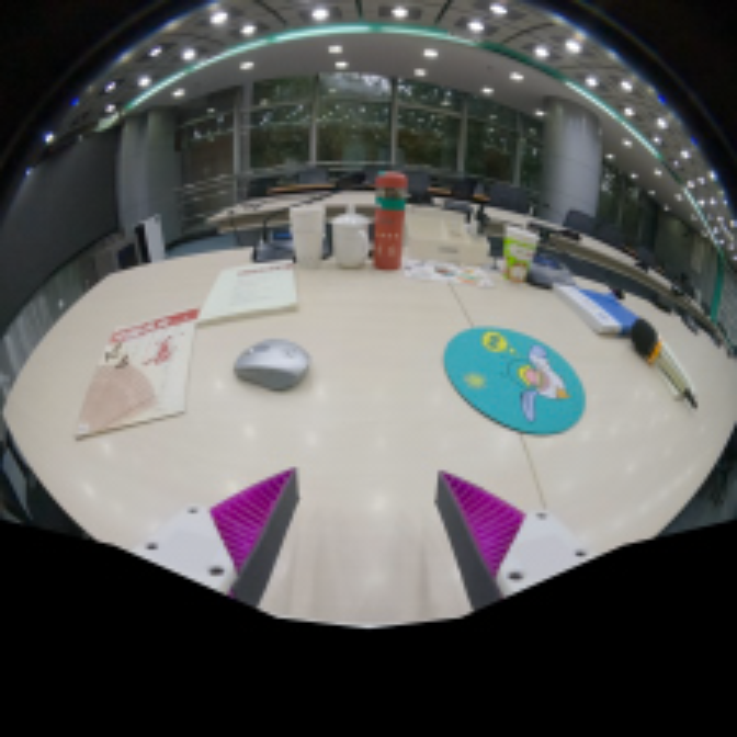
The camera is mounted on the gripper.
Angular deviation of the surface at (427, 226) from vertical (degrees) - 56 deg
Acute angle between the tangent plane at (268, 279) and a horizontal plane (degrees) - 0 deg
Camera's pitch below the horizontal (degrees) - 40 deg
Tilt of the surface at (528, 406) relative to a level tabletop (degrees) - 0 deg
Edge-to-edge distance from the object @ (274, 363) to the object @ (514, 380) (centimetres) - 17.2 centimetres
